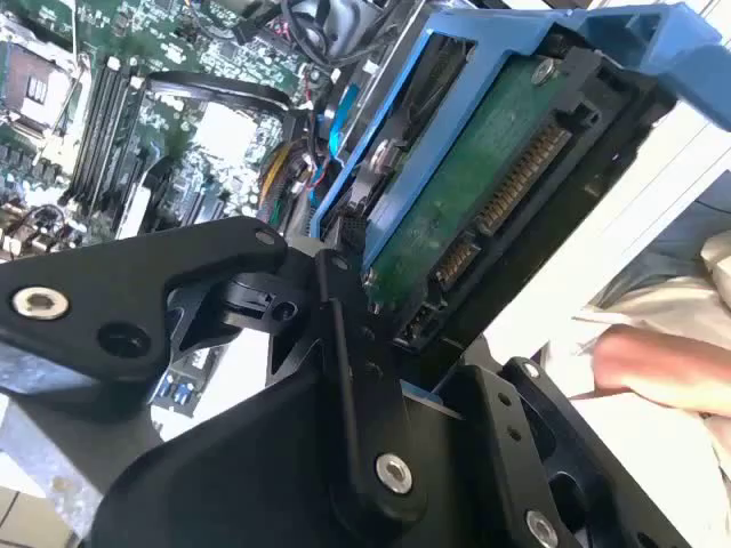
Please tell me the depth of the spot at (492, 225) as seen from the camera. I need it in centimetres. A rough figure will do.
10
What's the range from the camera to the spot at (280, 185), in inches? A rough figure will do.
14
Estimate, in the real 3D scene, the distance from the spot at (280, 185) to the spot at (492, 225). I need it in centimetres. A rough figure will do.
29
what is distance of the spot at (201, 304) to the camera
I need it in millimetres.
97
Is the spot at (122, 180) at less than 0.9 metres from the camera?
Yes
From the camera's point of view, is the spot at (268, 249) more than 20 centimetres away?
No
